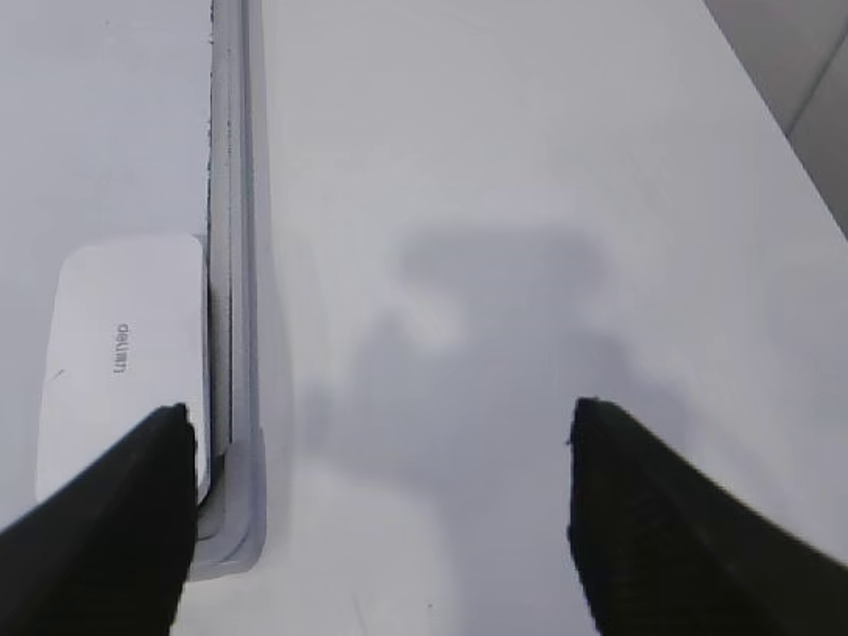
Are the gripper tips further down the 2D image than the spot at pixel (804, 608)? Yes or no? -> No.
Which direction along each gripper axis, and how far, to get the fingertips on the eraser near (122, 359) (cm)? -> Left 10.0 centimetres, down 7.8 centimetres and forward 17.0 centimetres.
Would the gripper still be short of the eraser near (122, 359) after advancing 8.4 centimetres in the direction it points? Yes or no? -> Yes.
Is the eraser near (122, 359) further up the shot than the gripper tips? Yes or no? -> Yes.
